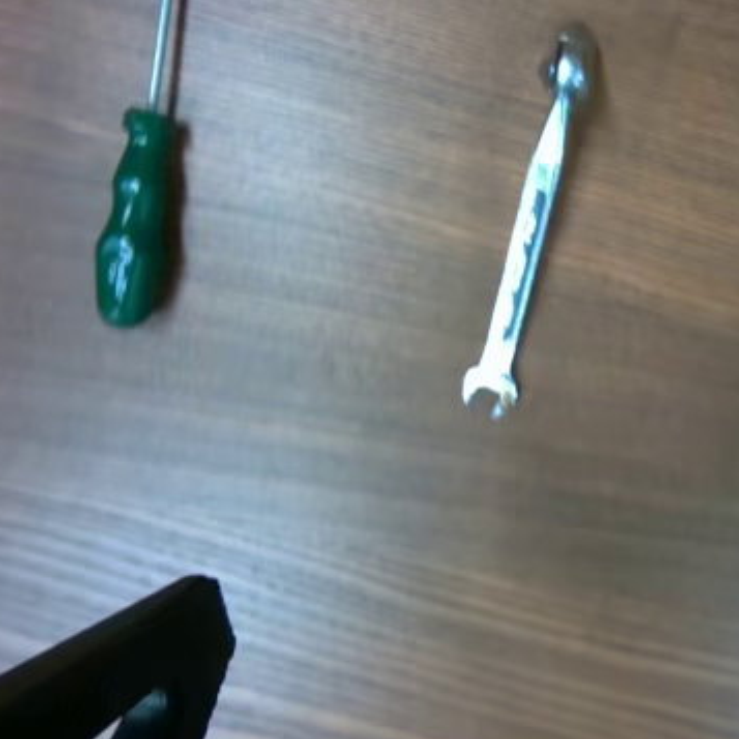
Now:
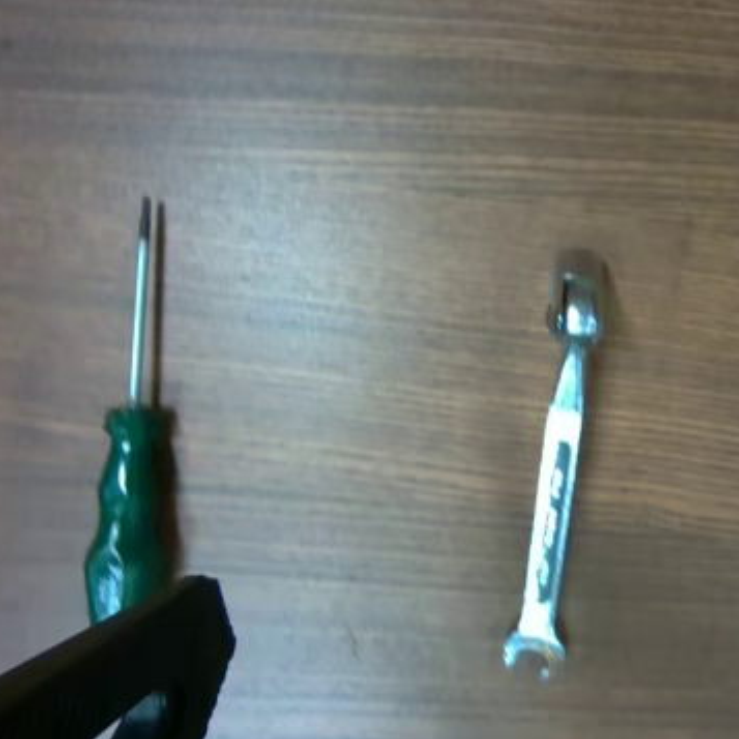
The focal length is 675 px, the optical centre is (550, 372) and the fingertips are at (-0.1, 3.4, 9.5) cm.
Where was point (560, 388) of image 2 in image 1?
[543, 142]
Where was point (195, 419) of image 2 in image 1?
[206, 137]
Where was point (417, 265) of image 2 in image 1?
[426, 20]
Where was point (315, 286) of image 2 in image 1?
[330, 26]
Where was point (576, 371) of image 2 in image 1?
[560, 122]
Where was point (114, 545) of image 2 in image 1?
[125, 233]
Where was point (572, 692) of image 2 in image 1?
[519, 433]
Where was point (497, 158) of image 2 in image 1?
out of view
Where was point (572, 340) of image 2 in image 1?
[560, 90]
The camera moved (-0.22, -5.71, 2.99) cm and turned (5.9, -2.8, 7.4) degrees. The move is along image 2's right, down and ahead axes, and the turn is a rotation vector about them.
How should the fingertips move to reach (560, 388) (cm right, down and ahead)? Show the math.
Same point in image 1: (543, 142)
Lens distortion: small
Corrected for the turn = (543, 142) rotated by (-5.9, 2.8, -7.4) degrees = (551, 218)
Parallax in y = 218 - 388 = -170 px
Pixels from centre = 218 - 372 = -154 px
Depth = (focal length · move down - pixels from centre · move ahead) / parallax = (675 · (-5.71) - (-154) · 2.99) / (-170) = (-3854.25 - (-460.46)) / (-170) = -3393.79 / (-170) = 20.0 cm
Right of the camera = (x - centre x) · depth / focal length = (560 - 550) · 20.0 / 675 = 0.3 cm
Down from the camera = (y - centre y) · depth / focal length = (388 - 372) · 20.0 / 675 = 0.5 cm
Offset = (right, down, depth) - fingertips = (0.3, 0.5, 20.0) - (-0.1, 3.4, 9.5) = (0.4, -2.9, 10.5) cm
Would closing now pinch that exact spot? no
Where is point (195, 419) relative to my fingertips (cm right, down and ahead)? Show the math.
Same point in image 1: (206, 137)
Lens distortion: small
Corrected for the turn = (206, 137) rotated by (-5.9, 2.8, -7.4) degrees = (233, 258)
Parallax in y = 258 - 419 = -161 px
Pixels from centre = 258 - 372 = -114 px
Depth = (focal length · move down - pixels from centre · move ahead) / parallax = (675 · (-5.71) - (-114) · 2.99) / (-161) = (-3854.25 - (-340.86)) / (-161) = -3513.39 / (-161) = 21.8 cm
Right of the camera = (x - centre x) · depth / focal length = (195 - 550) · 21.8 / 675 = -11.5 cm
Down from the camera = (y - centre y) · depth / focal length = (419 - 372) · 21.8 / 675 = 1.5 cm
Offset = (right, down, depth) - fingertips = (-11.5, 1.5, 21.8) - (-0.1, 3.4, 9.5) = (-11.4, -1.9, 12.3) cm
Would closing now pinch that exact spot? no
